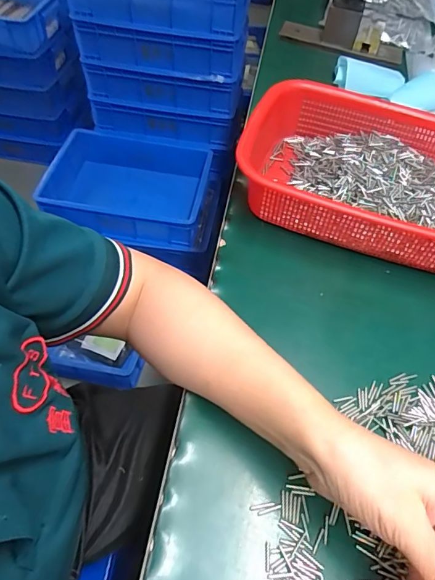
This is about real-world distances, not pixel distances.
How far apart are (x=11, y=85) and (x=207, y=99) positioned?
65.5cm

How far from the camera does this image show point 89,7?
987 millimetres

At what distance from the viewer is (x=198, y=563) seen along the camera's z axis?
0.299 meters

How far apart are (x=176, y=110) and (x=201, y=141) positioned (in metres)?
0.108

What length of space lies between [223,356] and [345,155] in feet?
1.043

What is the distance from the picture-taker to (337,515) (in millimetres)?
315

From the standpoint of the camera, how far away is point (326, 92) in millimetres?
518

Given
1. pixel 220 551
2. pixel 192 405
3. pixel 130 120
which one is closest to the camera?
pixel 220 551

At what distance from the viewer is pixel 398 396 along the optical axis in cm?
36.8

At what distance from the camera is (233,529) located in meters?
0.311

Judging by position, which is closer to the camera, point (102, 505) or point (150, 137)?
point (102, 505)

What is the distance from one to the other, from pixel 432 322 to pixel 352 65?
17.00 inches

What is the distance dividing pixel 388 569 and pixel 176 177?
3.792ft

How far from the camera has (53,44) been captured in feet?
4.471

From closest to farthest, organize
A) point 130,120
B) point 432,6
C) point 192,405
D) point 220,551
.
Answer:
1. point 220,551
2. point 192,405
3. point 432,6
4. point 130,120

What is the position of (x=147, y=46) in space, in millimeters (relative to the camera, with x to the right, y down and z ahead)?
(-166, -585, 1027)

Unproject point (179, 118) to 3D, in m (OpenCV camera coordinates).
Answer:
(-0.101, -0.468, 1.171)

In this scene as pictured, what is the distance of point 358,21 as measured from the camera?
68.4 centimetres

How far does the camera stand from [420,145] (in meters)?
0.516

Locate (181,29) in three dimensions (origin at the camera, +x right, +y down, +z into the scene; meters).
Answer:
(-0.083, -0.604, 0.984)

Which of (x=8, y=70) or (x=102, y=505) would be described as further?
(x=8, y=70)

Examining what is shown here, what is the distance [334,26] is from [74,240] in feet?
2.108

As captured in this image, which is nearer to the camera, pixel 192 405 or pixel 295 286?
pixel 192 405
